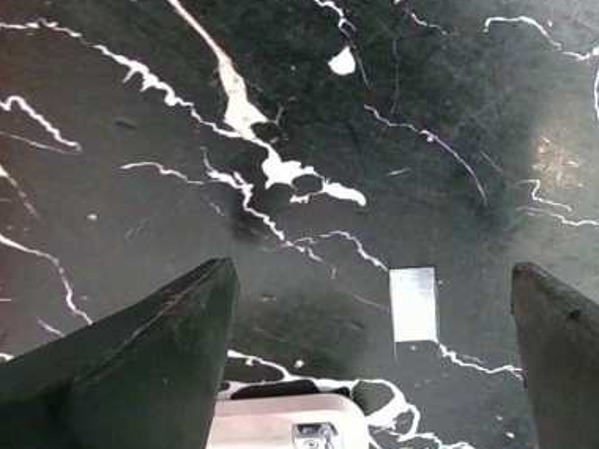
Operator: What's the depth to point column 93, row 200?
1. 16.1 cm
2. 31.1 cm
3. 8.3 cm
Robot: 1
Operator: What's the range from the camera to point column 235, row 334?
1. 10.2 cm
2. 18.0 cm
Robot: 2
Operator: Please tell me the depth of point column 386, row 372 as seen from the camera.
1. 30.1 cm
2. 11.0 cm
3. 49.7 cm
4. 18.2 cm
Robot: 4
